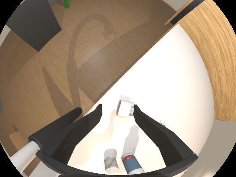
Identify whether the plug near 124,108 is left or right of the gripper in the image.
right

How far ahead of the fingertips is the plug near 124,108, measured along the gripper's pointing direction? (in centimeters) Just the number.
7

